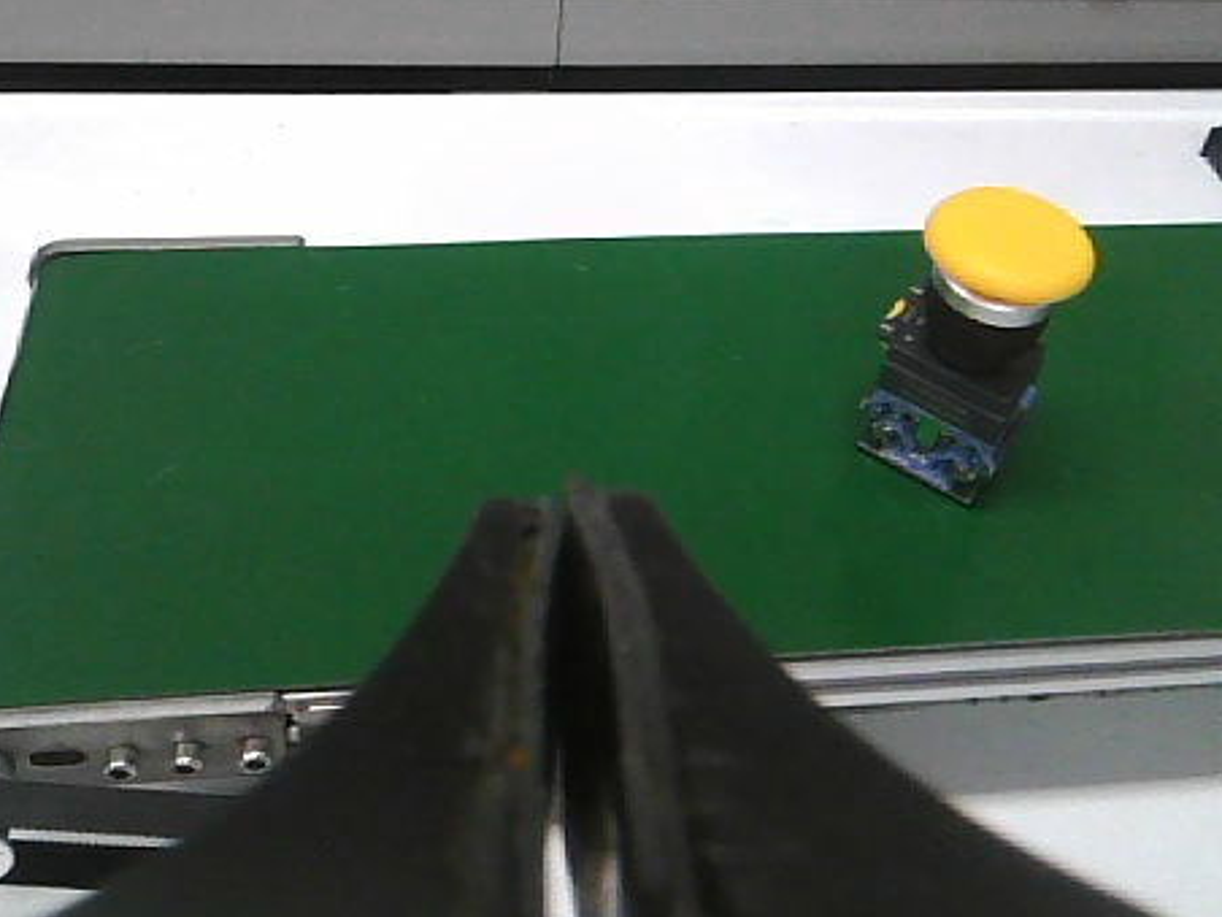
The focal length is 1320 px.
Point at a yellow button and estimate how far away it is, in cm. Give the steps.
Pixel: (998, 242)
Edge pixels: (928, 246), (1090, 246)
Apparent size = 1090 - 928 = 162 px
True size ≈ 3.7 cm
Depth = focal length × true size / apparent size = 1320 × 3.7 / 162 = 30.1 cm
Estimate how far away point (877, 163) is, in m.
0.568
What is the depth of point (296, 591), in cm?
31.3
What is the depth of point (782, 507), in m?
0.339
